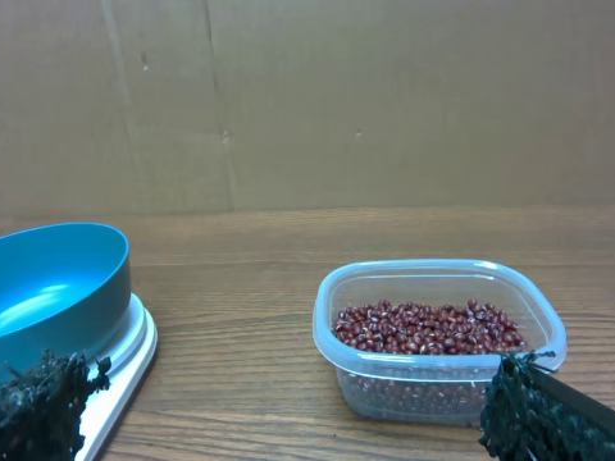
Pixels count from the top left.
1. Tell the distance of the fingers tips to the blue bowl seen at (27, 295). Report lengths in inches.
15
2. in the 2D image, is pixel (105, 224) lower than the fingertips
no
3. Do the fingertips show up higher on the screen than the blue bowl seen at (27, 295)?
no
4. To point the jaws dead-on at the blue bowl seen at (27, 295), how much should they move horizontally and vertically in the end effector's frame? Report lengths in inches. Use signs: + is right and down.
(-10, 6)
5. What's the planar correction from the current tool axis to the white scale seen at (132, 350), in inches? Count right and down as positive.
(-5, 6)
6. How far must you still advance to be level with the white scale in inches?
7
